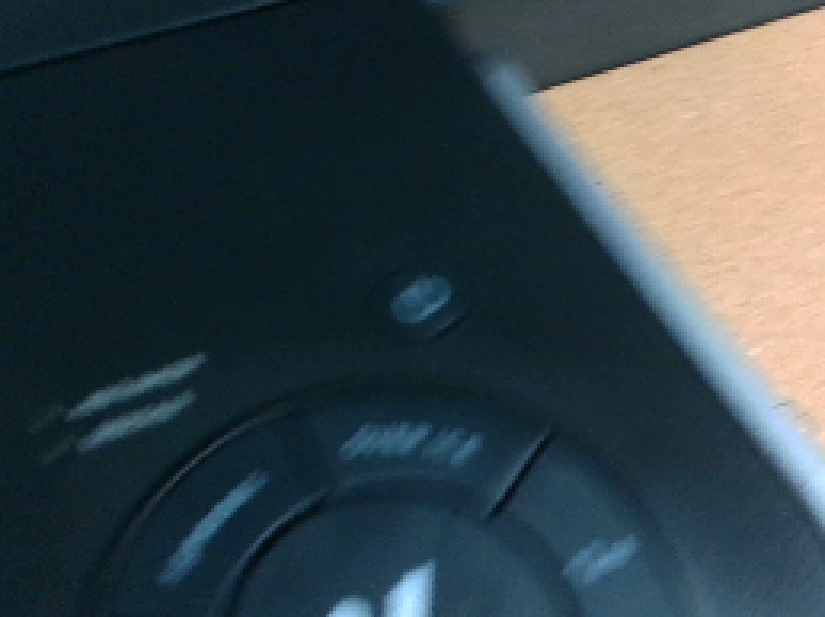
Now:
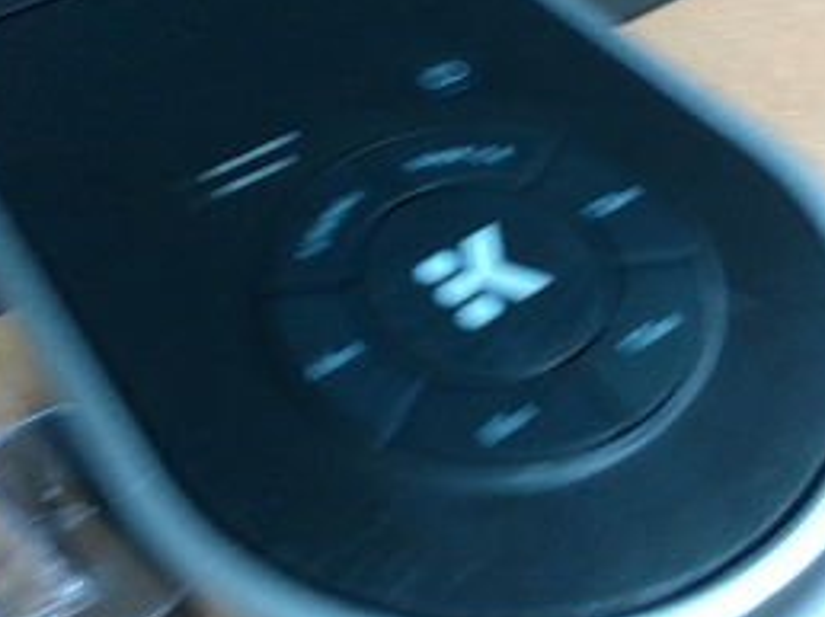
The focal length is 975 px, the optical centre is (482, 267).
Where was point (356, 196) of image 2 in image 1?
[254, 483]
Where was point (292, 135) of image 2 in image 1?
[198, 363]
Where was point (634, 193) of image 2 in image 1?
[633, 546]
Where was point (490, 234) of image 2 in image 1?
[419, 585]
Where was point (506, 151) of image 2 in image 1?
[470, 444]
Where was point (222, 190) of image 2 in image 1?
[90, 439]
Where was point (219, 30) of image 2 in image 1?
[147, 173]
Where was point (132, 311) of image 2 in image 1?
out of view
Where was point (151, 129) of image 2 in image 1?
[21, 319]
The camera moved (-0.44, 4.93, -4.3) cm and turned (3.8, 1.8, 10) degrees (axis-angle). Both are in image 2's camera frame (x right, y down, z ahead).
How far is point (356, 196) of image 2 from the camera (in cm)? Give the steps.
In image 1: (254, 483)
Lens distortion: small
With the camera's turn undone = (254, 483) rotated by (-3.8, -1.8, -10) degrees = (265, 594)
Disparity in y = 594 − 196 = 398 px
Pixels from centre = 594 − 267 = 327 px
Depth = (focal length × move down − pixels from centre × move ahead) ÷ disparity = (975 × 4.93 − 327 × (-4.3)) ÷ 398 = (4806.75 − (-1406.1)) ÷ 398 = 6212.85 ÷ 398 = 15.6 cm
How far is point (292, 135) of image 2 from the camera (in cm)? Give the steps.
In image 1: (198, 363)
Lens distortion: small
With the camera's turn undone = (198, 363) rotated by (-3.8, -1.8, -10) degrees = (189, 481)
Disparity in y = 481 − 135 = 346 px
Pixels from centre = 481 − 267 = 214 px
Depth = (focal length × move down − pixels from centre × move ahead) ÷ disparity = (975 × 4.93 − 214 × (-4.3)) ÷ 346 = (4806.75 − (-920.2)) ÷ 346 = 5726.95 ÷ 346 = 16.6 cm
